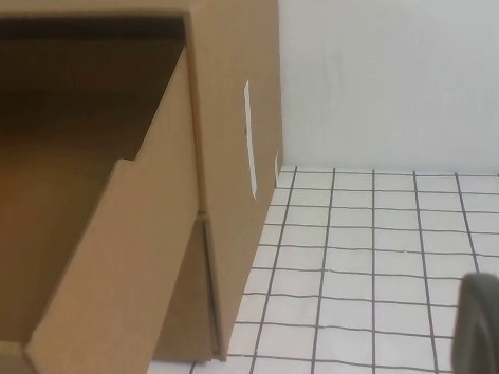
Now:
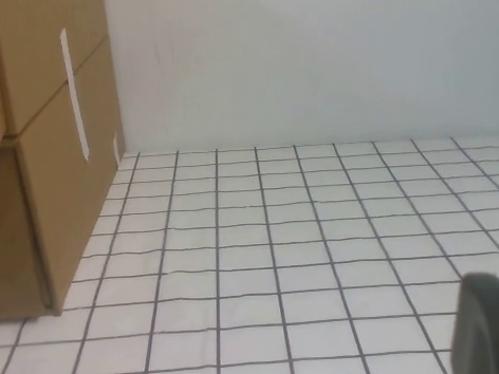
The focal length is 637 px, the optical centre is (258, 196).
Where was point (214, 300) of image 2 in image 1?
[370, 368]
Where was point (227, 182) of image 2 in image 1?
[384, 216]
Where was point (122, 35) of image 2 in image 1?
[292, 56]
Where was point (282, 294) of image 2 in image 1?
[440, 372]
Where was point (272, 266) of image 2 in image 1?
[429, 334]
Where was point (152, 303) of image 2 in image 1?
[310, 362]
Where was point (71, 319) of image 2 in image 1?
[235, 367]
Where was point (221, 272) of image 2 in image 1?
[377, 333]
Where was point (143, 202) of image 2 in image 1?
[300, 232]
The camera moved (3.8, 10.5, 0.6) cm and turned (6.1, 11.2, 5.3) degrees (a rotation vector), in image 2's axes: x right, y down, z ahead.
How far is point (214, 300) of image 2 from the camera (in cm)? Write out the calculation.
Match in image 1: (370, 368)
Lens distortion: small
Corrected for the turn = (370, 368) rotated by (-6.1, -11.2, -5.3) degrees = (265, 434)
Shift in y = 434 − 300 = 134 px
Pixels from centre = 434 − 196 = 238 px
Depth = (focal length × move down − pixels from centre × move ahead) ÷ shift = (637 × 10.5 − 238 × 0.6) ÷ 134 = (6688.5 − 142.8) ÷ 134 = 6545.7 ÷ 134 = 48.8 cm
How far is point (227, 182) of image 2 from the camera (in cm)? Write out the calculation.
Match in image 1: (384, 216)
Lens distortion: small
Corrected for the turn = (384, 216) rotated by (-6.1, -11.2, -5.3) degrees = (263, 278)
Shift in y = 278 − 182 = 96 px
Pixels from centre = 278 − 196 = 82 px
Depth = (focal length × move down − pixels from centre × move ahead) ÷ shift = (637 × 10.5 − 82 × 0.6) ÷ 96 = (6688.5 − 49.2) ÷ 96 = 6639.3 ÷ 96 = 69.2 cm
